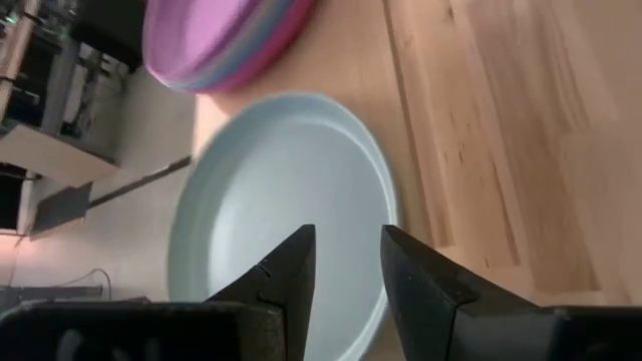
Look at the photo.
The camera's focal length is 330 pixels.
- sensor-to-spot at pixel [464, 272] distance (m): 0.07
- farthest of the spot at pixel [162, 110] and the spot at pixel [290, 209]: spot at pixel [162, 110]
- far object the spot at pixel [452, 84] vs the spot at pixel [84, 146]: spot at pixel [84, 146]
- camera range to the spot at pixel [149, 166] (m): 2.57
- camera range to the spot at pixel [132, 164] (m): 2.76
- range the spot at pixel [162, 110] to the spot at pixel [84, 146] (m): 0.77
